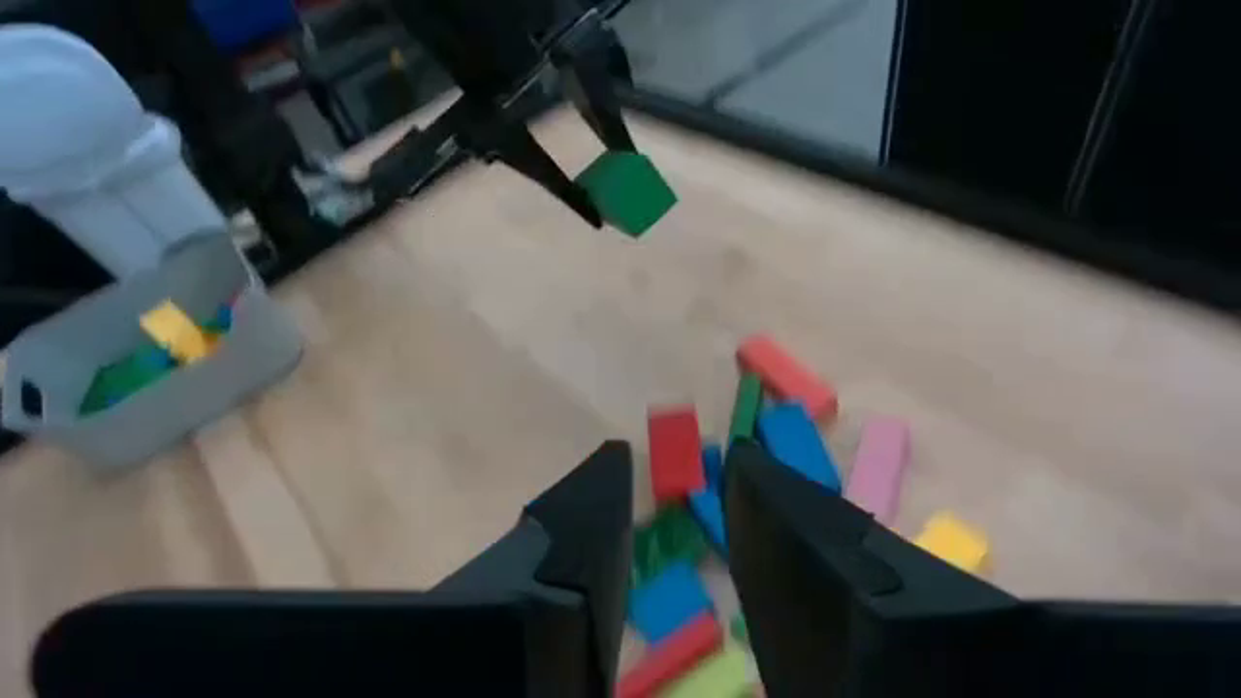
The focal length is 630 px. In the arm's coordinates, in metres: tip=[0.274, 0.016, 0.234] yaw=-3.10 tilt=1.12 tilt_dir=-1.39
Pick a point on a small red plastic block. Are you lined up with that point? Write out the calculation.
Small red plastic block: pixel (790, 379)
Where the gripper would land if lowered vertically: below the image
Gap right in the image ≈ 0.032 m
Gap up in the image ≈ 0.201 m
Image right, in the arm's axes = (cos(yaw), sin(yaw)) = (cos(-3.10), sin(-3.10)) = (-0.999, -0.042)
Image up, in the arm's axes = (-sin(yaw), cos(yaw)) = (0.042, -0.999)
Move = gap right * image right + gap up * image up = 0.032 * (-0.999, -0.042) + 0.201 * (0.042, -0.999) = (-0.024, -0.202) m
Goal = tip + move = (0.274, 0.016) + (-0.024, -0.202) = (0.250, -0.186) m
Distance to move = sqrt((-0.024)^2 + (-0.202)^2) = 0.203 m
Lined up (within 0.02 m)? 0.203 >= 0.02, so no
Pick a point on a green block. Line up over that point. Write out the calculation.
Green block: pixel (623, 183)
Where the gripper would land if lowered vertically: below the image
Gap right in the image ≈ -0.034 m
Gap up in the image ≈ 0.217 m
Image right, in the arm's axes = (cos(yaw), sin(yaw)) = (cos(-3.10), sin(-3.10)) = (-0.999, -0.042)
Image up, in the arm's axes = (-sin(yaw), cos(yaw)) = (0.042, -0.999)
Move = gap right * image right + gap up * image up = -0.034 * (-0.999, -0.042) + 0.217 * (0.042, -0.999) = (0.043, -0.215) m
Goal = tip + move = (0.274, 0.016) + (0.043, -0.215) = (0.317, -0.199) m
Distance to move = sqrt(0.043^2 + (-0.215)^2) = 0.219 m
Lined up already (within 0.02 m)? 0.219 >= 0.02, so no
